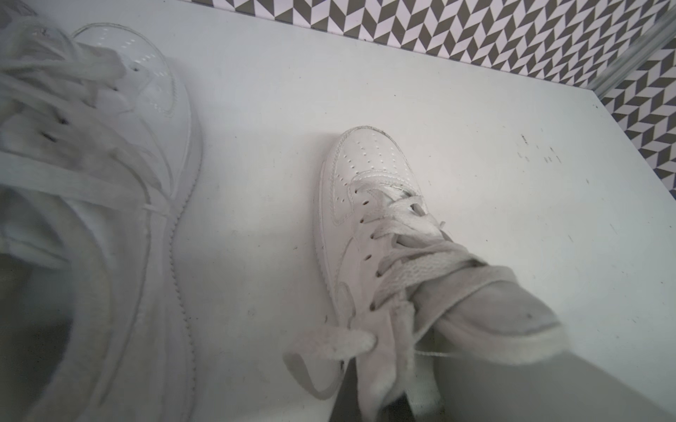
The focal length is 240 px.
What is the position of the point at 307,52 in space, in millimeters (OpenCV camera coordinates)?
(-63, -216, 322)

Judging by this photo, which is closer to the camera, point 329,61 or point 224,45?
point 224,45

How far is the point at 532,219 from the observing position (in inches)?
11.51

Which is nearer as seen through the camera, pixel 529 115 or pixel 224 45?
pixel 224 45

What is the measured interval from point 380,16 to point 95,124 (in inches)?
15.40

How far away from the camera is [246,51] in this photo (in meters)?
0.29

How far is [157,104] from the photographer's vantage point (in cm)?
14.9

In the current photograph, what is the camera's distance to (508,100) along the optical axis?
0.42 meters

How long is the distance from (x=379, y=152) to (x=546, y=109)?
1.475 ft

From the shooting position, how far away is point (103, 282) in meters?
0.08

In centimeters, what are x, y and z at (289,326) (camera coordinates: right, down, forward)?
(-4.5, 7.0, 16.9)

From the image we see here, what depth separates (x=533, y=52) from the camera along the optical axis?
46.1cm

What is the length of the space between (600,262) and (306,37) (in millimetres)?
478

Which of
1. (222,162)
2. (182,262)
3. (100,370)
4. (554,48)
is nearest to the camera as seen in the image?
(100,370)

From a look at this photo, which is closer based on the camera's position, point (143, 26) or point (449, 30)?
point (143, 26)

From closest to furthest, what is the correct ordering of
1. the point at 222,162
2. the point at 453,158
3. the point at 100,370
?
1. the point at 100,370
2. the point at 222,162
3. the point at 453,158

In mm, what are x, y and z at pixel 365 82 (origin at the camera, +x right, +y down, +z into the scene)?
(17, -180, 326)

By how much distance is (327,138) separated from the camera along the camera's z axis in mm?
259

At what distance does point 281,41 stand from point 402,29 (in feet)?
0.64

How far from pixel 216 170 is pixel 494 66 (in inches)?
21.07

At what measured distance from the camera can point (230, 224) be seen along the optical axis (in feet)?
0.61

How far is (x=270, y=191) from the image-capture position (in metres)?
0.21

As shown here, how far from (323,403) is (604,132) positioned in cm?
67.6
